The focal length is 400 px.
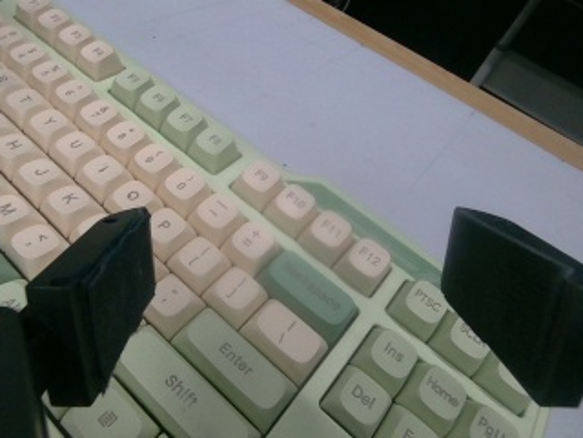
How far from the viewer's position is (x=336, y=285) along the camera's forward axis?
0.149 meters

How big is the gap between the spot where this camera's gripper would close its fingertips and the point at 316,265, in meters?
0.048

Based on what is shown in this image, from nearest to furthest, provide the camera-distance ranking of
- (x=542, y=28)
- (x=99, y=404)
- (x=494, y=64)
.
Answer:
(x=99, y=404), (x=542, y=28), (x=494, y=64)

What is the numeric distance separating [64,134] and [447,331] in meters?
0.176

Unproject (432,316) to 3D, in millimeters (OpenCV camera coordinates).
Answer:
(52, 36, 150)

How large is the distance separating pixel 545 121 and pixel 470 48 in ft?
1.211

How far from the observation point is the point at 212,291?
0.460 feet

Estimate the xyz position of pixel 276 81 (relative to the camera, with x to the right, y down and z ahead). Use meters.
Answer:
(-0.012, -0.104, 0.300)

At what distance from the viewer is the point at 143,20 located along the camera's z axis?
0.306 metres

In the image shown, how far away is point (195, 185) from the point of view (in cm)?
16.2

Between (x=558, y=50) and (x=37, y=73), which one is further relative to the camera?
(x=558, y=50)

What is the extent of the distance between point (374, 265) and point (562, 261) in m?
0.087

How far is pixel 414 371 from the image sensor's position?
0.464 feet

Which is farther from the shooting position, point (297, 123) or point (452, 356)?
point (297, 123)

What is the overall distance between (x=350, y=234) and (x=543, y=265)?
0.093 m

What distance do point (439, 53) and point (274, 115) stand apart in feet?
5.012

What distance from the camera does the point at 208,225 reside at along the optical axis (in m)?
0.153

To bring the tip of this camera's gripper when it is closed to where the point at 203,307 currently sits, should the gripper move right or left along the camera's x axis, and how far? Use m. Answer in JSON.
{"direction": "left", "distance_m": 0.033}

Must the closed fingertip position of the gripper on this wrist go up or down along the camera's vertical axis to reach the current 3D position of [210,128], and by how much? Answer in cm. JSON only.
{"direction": "up", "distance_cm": 4.8}

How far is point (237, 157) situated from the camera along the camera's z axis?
0.611ft

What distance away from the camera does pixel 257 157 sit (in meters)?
0.189

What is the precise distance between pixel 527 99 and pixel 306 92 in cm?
144.0

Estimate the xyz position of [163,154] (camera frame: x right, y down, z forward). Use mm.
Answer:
(-56, -28, 168)

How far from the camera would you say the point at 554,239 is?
0.266 metres

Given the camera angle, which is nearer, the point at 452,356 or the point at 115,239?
the point at 115,239

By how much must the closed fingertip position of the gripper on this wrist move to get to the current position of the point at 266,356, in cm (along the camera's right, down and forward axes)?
(-1.0, 4.0, 2.1)

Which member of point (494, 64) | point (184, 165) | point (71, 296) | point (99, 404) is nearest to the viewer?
point (71, 296)
